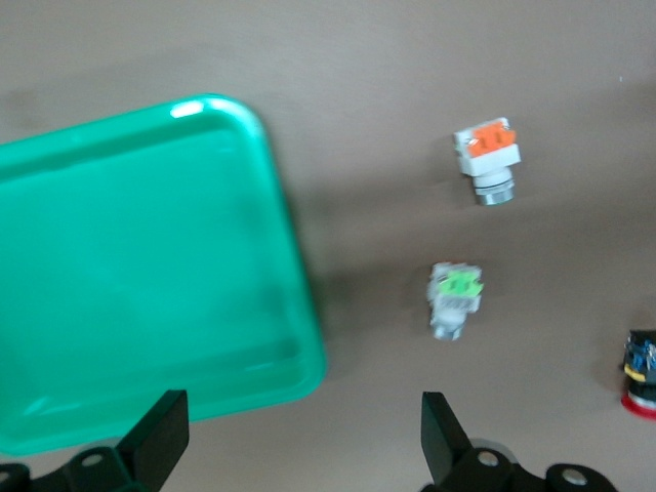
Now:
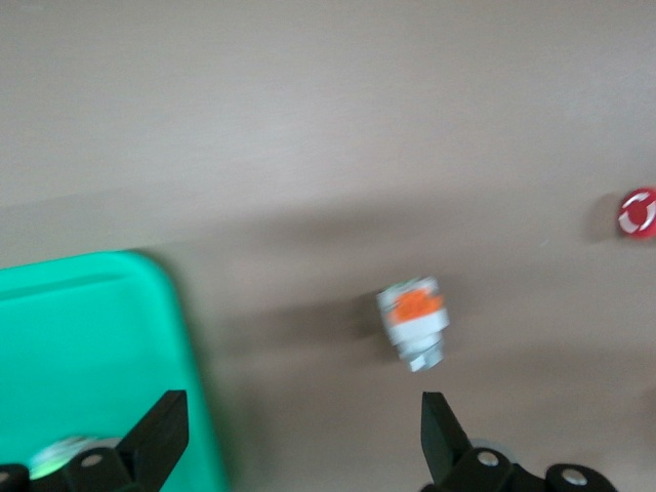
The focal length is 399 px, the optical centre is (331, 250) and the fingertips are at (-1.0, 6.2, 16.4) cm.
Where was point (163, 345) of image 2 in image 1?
[263, 193]
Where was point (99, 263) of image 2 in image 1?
[200, 106]
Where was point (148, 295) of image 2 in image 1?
[245, 141]
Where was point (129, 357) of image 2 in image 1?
[229, 207]
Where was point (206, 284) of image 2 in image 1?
[296, 141]
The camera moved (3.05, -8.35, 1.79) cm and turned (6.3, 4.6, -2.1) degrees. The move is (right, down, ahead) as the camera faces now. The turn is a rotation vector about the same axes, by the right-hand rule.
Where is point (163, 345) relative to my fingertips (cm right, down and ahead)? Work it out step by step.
Match in image 1: (263, 193)
Lens distortion: small
With the camera's turn undone = (263, 193) rotated by (-6.3, -4.6, 2.1) degrees = (232, 234)
Parallax in y = 234 - 345 = -111 px
Pixels from centre = 234 - 250 = -16 px
Depth = (focal length × move down - pixels from centre × move ahead) / parallax = (399 × (-8.35) - (-16) × 1.79) / (-111) = (-3331.65 - (-28.64)) / (-111) = -3303.01 / (-111) = 29.8 cm
Right of the camera ≈ -12.6 cm
Down from the camera ≈ 7.2 cm
From the fingertips = (right, down, depth) - fingertips = (-12.6, 7.2, 29.8) - (-1.0, 6.2, 16.4) = (-11.6, 1.0, 13.4) cm
Would closing now pinch that exact spot? no
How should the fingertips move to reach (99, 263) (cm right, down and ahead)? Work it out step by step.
Match in image 1: (200, 106)
Lens distortion: small
With the camera's turn undone = (200, 106) rotated by (-6.3, -4.6, 2.1) degrees = (173, 145)
Parallax in y = 145 - 263 = -118 px
Pixels from centre = 145 - 250 = -105 px
Depth = (focal length × move down - pixels from centre × move ahead) / parallax = (399 × (-8.35) - (-105) × 1.79) / (-118) = (-3331.65 - (-187.95)) / (-118) = -3143.7 / (-118) = 26.6 cm
Right of the camera = (x - centre x) × depth / focal length = (99 - 331) × 26.6 / 399 = -15.5 cm
Down from the camera = (y - centre y) × depth / focal length = (263 - 250) × 26.6 / 399 = 0.9 cm
From the fingertips = (right, down, depth) - fingertips = (-15.5, 0.9, 26.6) - (-1.0, 6.2, 16.4) = (-14.5, -5.3, 10.2) cm
Would closing now pinch that exact spot? no
